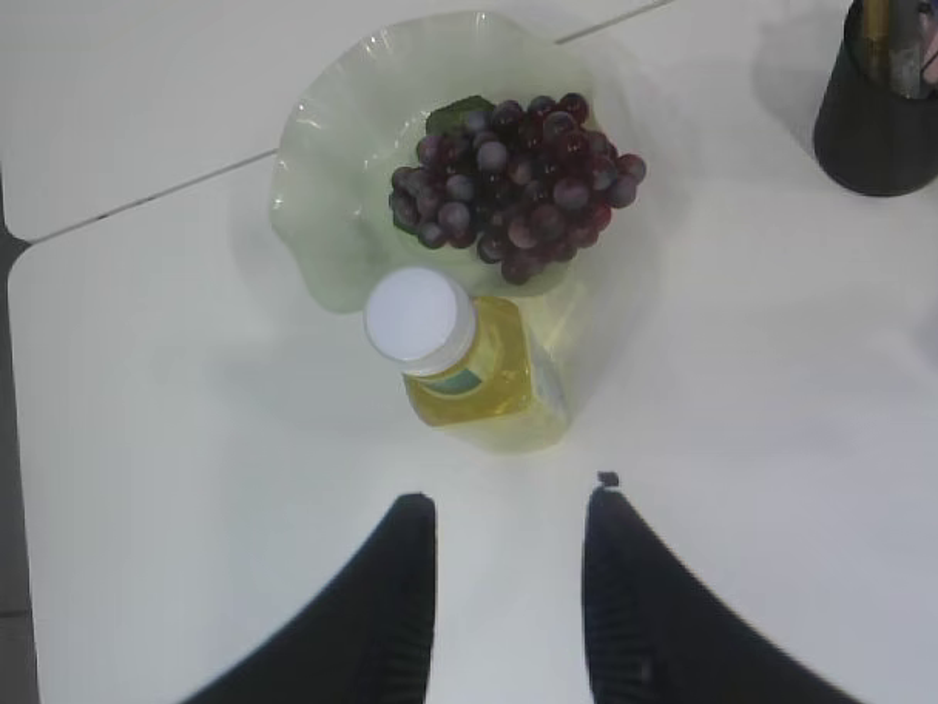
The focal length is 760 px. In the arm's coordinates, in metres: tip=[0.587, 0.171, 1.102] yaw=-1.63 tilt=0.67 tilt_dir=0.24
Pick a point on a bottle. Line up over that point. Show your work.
Bottle: at (471, 363)
Where the gripper would land: (634, 562)
Error right in the image ≈ -0.054 m
Error up in the image ≈ 0.078 m
Image right, in the arm's axes = (cos(yaw), sin(yaw)) = (cos(-1.63), sin(-1.63)) = (-0.059, -0.998)
Image up, in the arm's axes = (-sin(yaw), cos(yaw)) = (0.998, -0.059)
Move = error right × image right + error up × image up = -0.054 × (-0.059, -0.998) + 0.078 × (0.998, -0.059) = (0.081, 0.049) m
Target = tip + move = (0.587, 0.171) + (0.081, 0.049) = (0.668, 0.220) m
Length of the move = √(0.081² + 0.049²) = 0.095 m
Lined up before moving (within 0.02 m)? 0.095 ≥ 0.02, so no
